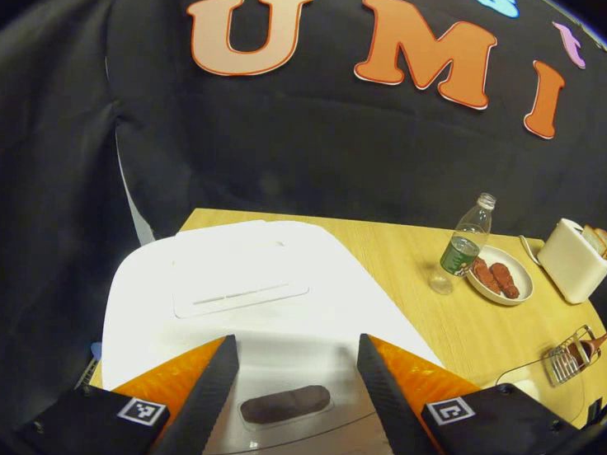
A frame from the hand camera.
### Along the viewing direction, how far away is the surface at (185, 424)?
2.4 in

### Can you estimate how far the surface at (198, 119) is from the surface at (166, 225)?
18.2 in

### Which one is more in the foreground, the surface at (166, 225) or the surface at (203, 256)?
the surface at (203, 256)

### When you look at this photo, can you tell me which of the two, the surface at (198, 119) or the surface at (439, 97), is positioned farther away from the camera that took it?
the surface at (198, 119)

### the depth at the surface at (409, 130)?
22.9 in

